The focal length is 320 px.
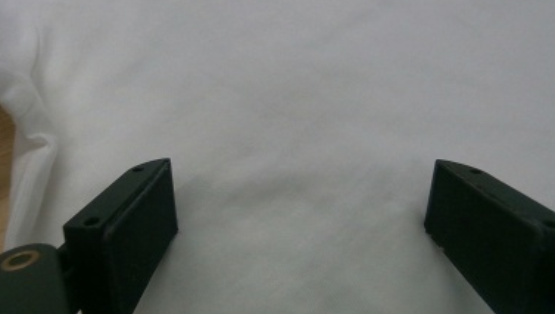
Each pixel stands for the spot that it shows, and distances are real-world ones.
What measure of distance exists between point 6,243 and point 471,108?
166mm

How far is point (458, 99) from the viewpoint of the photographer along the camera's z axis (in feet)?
0.41

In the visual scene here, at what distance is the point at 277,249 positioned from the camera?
0.10 meters

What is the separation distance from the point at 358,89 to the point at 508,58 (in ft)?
0.23

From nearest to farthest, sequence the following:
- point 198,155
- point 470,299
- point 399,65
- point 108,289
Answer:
point 108,289 < point 470,299 < point 198,155 < point 399,65

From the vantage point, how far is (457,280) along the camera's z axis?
0.280ft

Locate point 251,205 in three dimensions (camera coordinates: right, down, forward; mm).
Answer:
(-9, 16, 105)

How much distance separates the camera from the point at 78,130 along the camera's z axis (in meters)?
0.12

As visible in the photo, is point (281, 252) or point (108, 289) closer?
point (108, 289)

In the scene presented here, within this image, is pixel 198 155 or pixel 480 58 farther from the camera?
pixel 480 58

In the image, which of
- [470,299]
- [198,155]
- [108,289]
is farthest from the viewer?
[198,155]

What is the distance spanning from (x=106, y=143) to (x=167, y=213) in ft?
0.16

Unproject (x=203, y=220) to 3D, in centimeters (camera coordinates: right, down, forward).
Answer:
(-2.3, 2.0, 10.1)

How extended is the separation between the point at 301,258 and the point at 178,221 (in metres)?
0.04

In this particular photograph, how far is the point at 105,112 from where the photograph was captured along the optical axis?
0.12 m

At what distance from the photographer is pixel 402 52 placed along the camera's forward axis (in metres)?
0.14

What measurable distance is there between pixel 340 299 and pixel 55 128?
117 millimetres

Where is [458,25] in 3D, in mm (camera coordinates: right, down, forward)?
(82, -60, 146)

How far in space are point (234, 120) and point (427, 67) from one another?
0.08 m

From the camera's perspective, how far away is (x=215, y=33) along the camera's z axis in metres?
0.14

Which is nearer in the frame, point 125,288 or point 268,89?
point 125,288

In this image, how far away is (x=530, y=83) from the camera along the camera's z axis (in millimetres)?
130

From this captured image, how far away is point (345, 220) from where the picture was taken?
0.334ft
